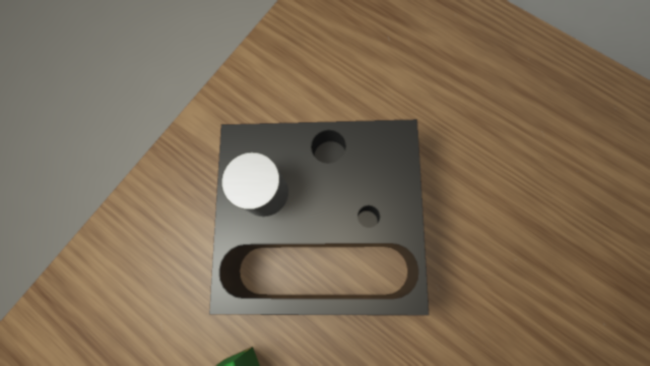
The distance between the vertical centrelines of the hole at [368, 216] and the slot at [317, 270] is 52 mm.
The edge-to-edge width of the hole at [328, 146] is 26 mm.
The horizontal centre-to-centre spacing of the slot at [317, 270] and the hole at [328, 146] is 90 mm.
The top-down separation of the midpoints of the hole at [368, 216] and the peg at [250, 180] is 77 mm.
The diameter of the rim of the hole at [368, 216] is 16 mm.
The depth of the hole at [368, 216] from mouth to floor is 31 mm.
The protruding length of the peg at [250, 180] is 41 mm.
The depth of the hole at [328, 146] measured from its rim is 27 mm.
